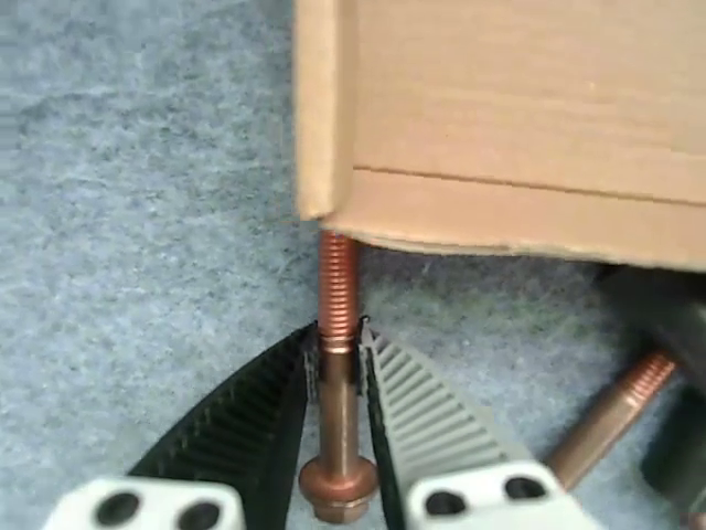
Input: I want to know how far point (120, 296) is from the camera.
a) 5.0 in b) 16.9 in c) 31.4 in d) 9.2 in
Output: a)
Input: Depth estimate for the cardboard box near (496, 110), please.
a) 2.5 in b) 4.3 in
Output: b)
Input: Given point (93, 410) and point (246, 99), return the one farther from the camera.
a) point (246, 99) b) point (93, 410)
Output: b)
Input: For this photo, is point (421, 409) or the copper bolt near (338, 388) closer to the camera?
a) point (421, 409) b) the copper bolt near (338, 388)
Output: a)
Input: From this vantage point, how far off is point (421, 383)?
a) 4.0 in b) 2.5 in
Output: a)
